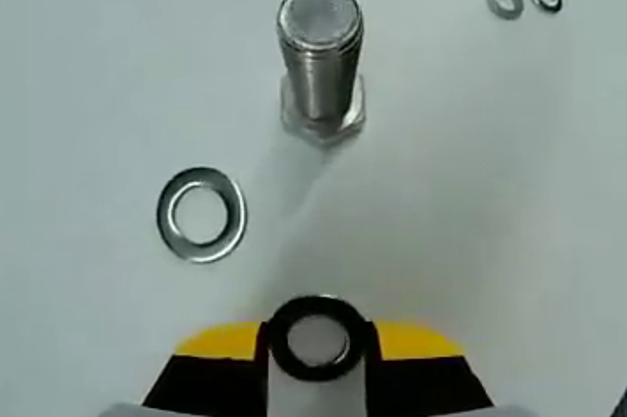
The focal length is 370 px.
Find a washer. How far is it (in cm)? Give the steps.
Pixel: (203, 177)
Edges: (201, 168), (201, 262)
Apparent size = 262 - 168 = 94 px
Actual size: about 3.6 cm
Depth = focal length * actual size / apparent size = 370 * 3.6 / 94 = 14.2 cm
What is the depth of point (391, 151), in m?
0.138
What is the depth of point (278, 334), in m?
0.126
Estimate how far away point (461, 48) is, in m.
0.143
